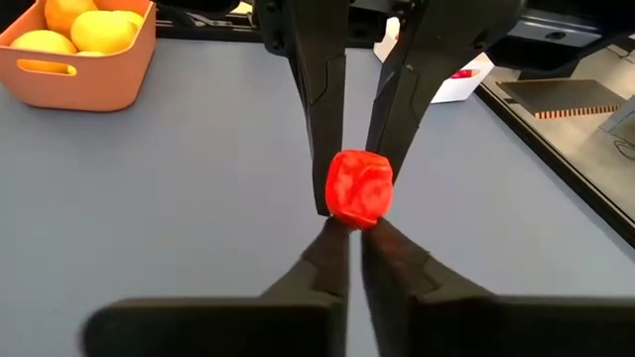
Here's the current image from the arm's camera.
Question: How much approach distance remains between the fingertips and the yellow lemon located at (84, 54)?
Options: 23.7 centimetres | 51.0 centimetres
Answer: 23.7 centimetres

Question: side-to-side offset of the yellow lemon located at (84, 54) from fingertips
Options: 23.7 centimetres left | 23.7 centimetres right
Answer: 23.7 centimetres left

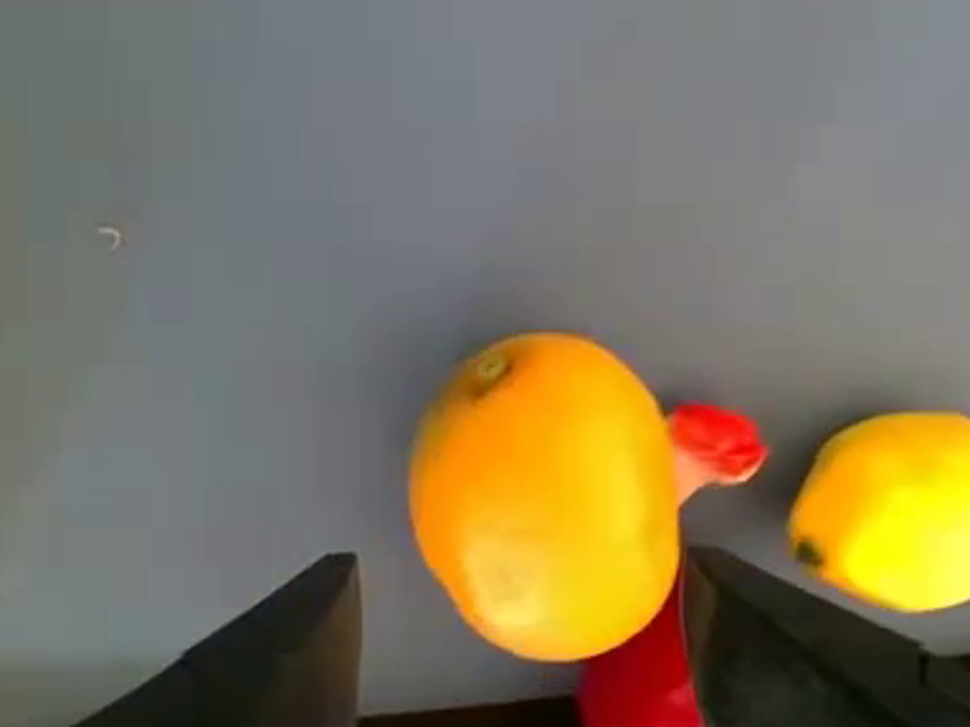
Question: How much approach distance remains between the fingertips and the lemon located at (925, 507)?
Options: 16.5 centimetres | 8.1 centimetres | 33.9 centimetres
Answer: 8.1 centimetres

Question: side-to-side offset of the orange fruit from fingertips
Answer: 1.0 centimetres right.

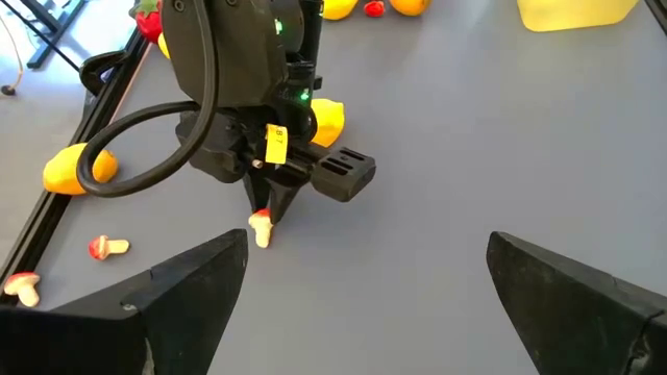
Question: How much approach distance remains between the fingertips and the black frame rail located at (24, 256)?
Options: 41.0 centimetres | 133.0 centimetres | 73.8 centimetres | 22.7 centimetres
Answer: 22.7 centimetres

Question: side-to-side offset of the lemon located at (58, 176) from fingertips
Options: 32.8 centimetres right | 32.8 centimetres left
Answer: 32.8 centimetres left

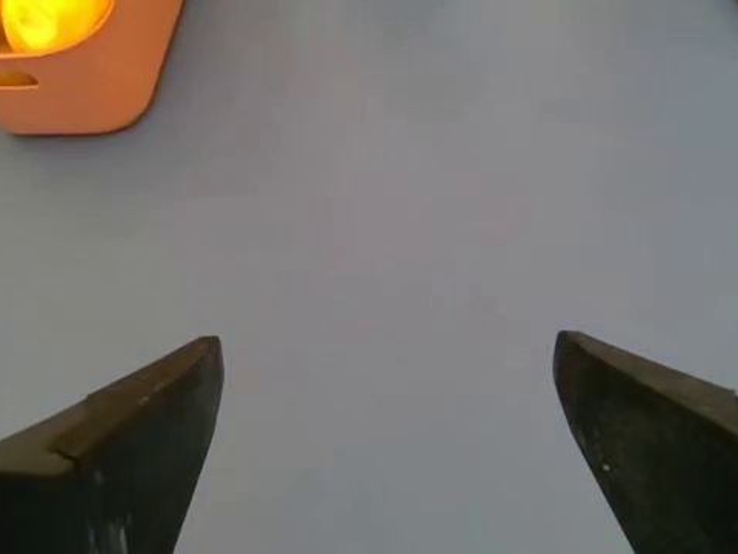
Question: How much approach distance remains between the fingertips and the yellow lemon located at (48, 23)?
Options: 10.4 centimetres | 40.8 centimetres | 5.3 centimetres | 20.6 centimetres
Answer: 20.6 centimetres

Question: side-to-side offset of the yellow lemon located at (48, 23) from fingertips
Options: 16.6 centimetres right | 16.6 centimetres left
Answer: 16.6 centimetres left

